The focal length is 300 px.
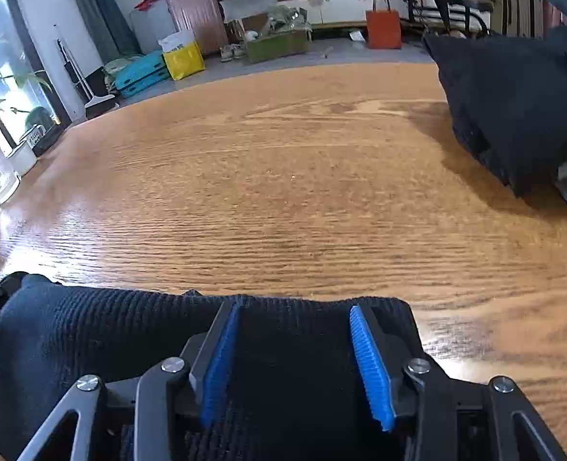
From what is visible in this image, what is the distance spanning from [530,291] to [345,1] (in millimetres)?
2113

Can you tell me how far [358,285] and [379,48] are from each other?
6.206 feet

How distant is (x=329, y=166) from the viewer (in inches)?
8.42

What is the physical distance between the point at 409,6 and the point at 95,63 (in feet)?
7.894

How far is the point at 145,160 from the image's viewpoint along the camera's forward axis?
290 millimetres

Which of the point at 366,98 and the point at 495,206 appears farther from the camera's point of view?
the point at 366,98

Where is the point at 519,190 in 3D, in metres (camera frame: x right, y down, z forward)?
(0.149, -0.026, 0.143)

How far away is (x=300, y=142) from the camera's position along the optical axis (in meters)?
0.243

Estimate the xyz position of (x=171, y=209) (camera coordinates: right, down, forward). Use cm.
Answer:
(-8.8, -1.6, 22.1)

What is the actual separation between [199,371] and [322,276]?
94mm

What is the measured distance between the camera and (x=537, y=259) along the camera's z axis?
12.5 cm

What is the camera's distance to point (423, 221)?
162mm

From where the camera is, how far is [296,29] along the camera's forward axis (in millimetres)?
1477

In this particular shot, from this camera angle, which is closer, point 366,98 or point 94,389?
point 94,389

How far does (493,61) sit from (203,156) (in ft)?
0.851

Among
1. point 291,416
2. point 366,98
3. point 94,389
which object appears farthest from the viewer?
point 366,98

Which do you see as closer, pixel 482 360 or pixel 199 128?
pixel 482 360

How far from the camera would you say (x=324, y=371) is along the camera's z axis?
10.3 cm

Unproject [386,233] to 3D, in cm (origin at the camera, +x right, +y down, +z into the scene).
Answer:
(5.9, 0.2, 16.4)

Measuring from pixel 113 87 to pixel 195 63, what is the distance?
0.743m

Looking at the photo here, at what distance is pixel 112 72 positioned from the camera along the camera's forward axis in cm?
184.7

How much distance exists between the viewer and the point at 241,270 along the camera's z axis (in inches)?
6.63

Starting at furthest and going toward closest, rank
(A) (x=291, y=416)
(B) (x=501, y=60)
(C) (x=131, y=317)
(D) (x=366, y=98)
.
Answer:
1. (D) (x=366, y=98)
2. (B) (x=501, y=60)
3. (C) (x=131, y=317)
4. (A) (x=291, y=416)
